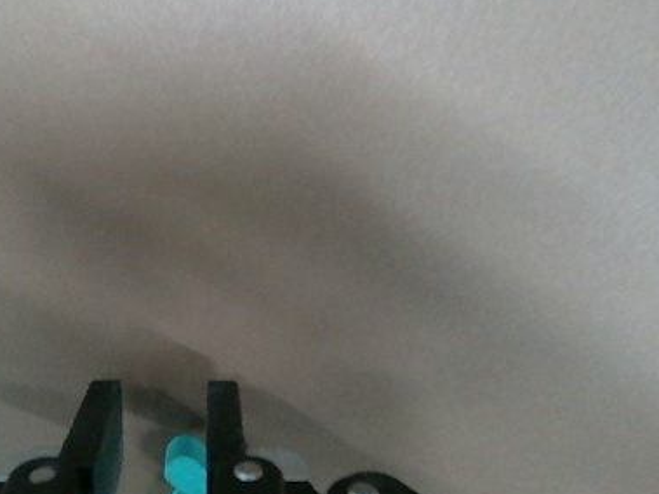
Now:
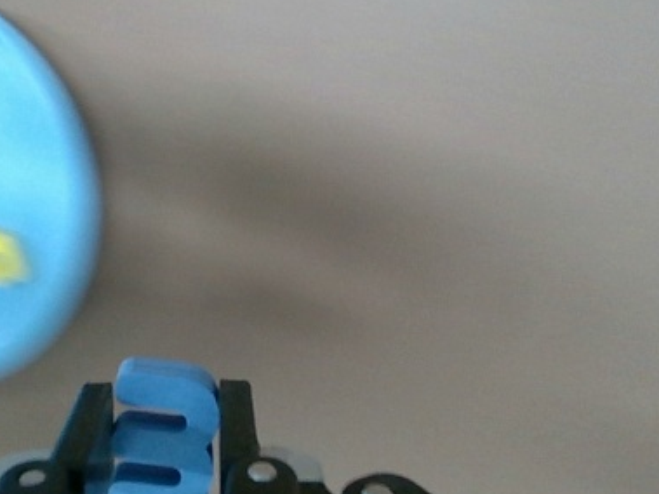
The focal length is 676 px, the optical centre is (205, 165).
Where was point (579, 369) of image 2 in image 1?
[33, 334]
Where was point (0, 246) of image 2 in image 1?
out of view
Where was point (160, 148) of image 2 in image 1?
out of view
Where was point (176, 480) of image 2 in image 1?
moved
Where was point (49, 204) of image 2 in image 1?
out of view
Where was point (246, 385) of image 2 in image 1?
on the gripper
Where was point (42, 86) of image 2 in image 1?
out of view
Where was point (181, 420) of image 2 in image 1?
moved
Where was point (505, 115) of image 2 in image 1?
out of view
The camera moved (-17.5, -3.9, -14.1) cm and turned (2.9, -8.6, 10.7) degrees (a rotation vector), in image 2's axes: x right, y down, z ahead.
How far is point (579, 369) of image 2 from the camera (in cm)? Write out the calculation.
Same point in image 1: (33, 334)
Lens distortion: small
With the camera's turn undone = (33, 334) rotated by (-2.9, 8.6, -10.7) degrees = (172, 386)
Shift in x = 172 - 579 = -407 px
Pixels from centre = 172 - 205 = -33 px
Depth = (focal length * move right - pixels from centre * move ahead) / shift = (676 * (-17.5) - (-33) * (-14.1)) / (-407) = (-11830 - 465.3) / (-407) = -12295.3 / (-407) = 30.2 cm
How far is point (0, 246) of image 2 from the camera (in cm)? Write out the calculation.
Same point in image 1: out of view, so can't triangulate
Depth by eye ~ 31.6 cm
